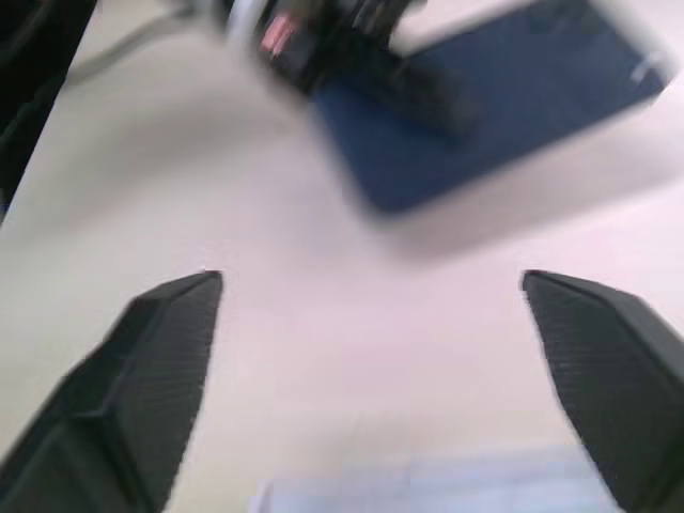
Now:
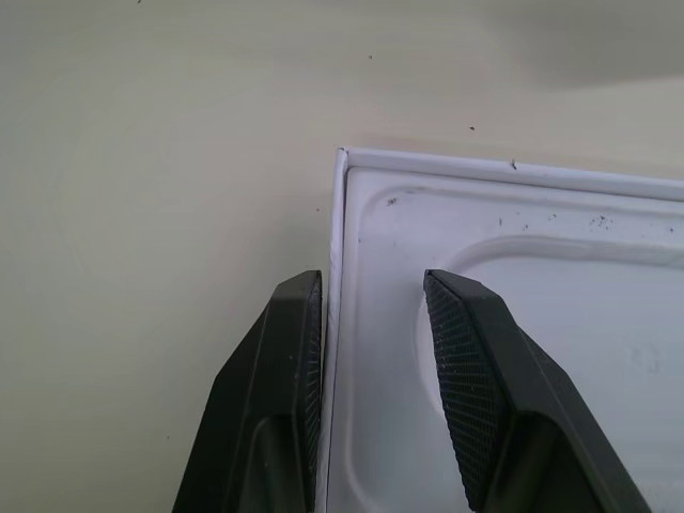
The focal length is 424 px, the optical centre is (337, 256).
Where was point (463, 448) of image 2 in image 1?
on the gripper
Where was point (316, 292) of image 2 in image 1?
on the gripper
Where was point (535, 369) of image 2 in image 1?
on the gripper
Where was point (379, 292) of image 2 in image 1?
out of view
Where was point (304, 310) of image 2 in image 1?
on the gripper
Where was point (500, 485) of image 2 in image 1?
on the gripper
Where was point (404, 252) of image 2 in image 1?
out of view
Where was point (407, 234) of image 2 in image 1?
out of view
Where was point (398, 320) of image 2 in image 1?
out of view
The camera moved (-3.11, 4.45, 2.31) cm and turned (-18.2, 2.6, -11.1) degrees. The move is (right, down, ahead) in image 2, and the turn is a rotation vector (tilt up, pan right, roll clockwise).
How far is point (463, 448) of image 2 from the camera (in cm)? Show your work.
Match in image 1: it moves with the camera, so can't triangulate
Depth by eye ≈ 7.2 cm
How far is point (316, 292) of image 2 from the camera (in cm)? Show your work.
Match in image 1: it moves with the camera, so can't triangulate
Depth by eye ≈ 8.1 cm
